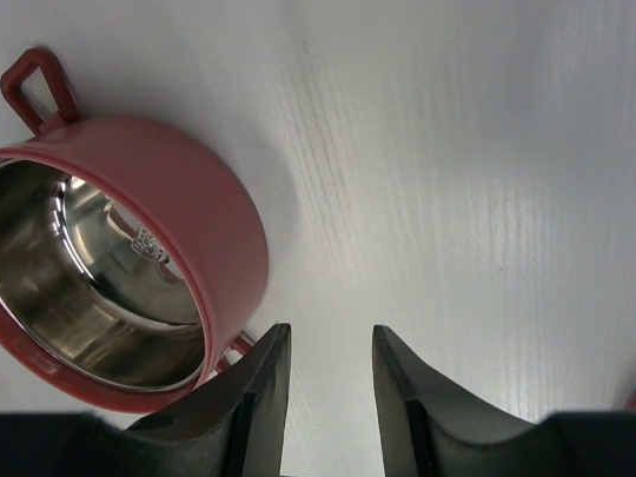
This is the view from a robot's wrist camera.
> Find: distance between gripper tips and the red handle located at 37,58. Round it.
Distance is 8in.
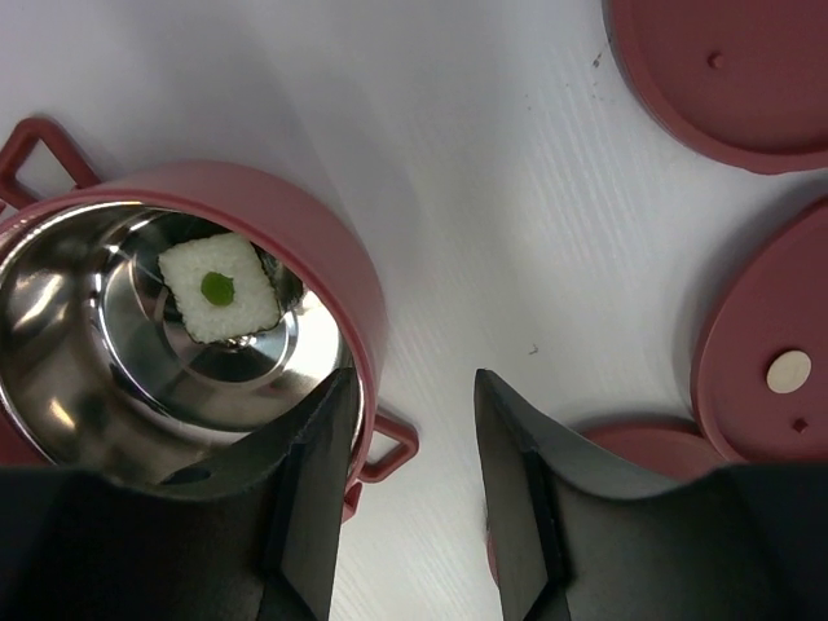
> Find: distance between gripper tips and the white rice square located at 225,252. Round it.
Distance is 4in.
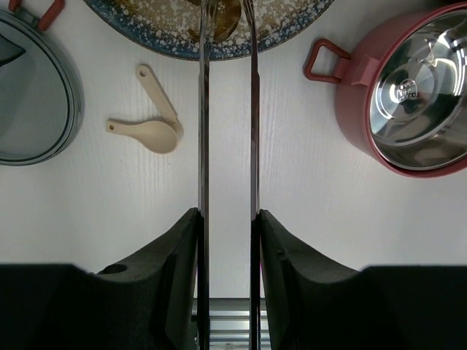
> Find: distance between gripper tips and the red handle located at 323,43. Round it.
Distance is 8in.
